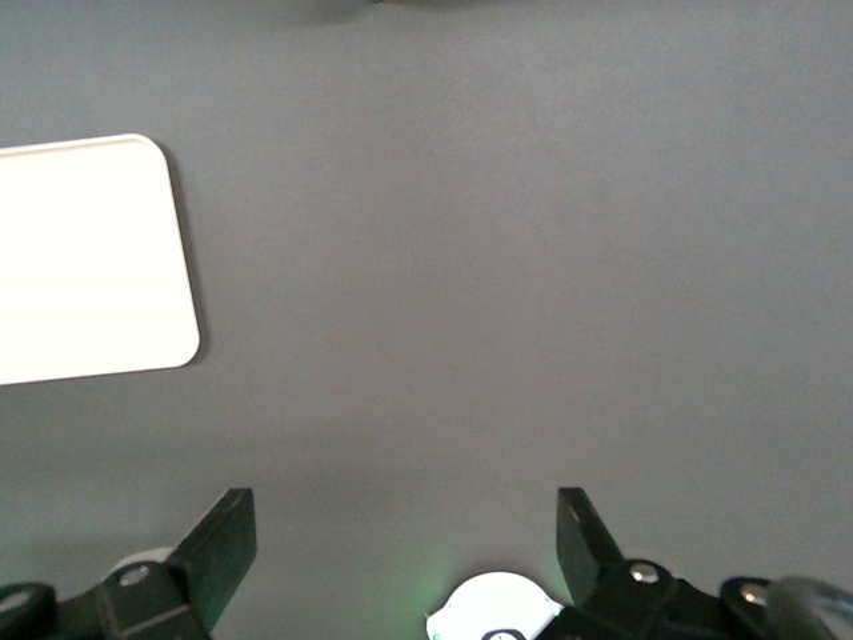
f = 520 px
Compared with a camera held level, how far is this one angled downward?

around 80°

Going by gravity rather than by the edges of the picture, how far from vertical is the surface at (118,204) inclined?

around 90°

